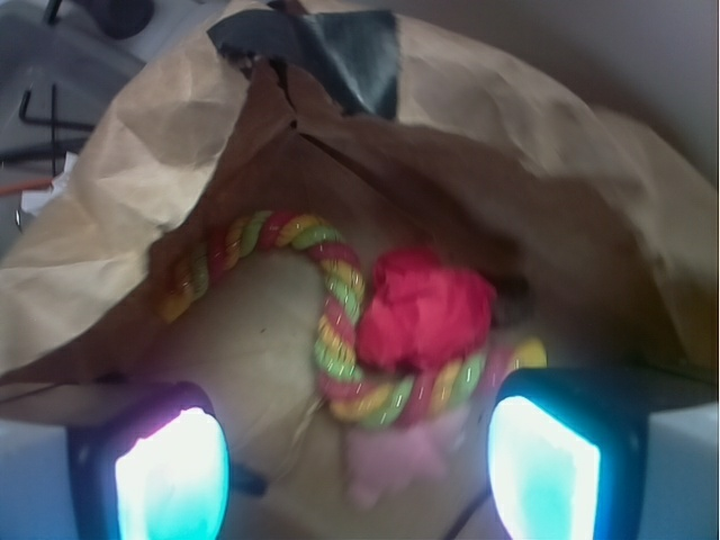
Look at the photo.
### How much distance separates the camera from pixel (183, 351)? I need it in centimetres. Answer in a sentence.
I'd say 17.4 cm.

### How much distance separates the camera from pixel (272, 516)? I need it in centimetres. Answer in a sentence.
I'd say 17.0 cm.

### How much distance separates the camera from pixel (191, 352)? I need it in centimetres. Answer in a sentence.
I'd say 17.4 cm.

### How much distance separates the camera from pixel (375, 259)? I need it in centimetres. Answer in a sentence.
I'd say 17.3 cm.

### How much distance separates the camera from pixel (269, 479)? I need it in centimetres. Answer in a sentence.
I'd say 16.9 cm.

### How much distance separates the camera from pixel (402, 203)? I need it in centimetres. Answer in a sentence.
I'd say 17.4 cm.

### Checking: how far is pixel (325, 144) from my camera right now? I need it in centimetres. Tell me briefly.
Close to 17.9 cm.

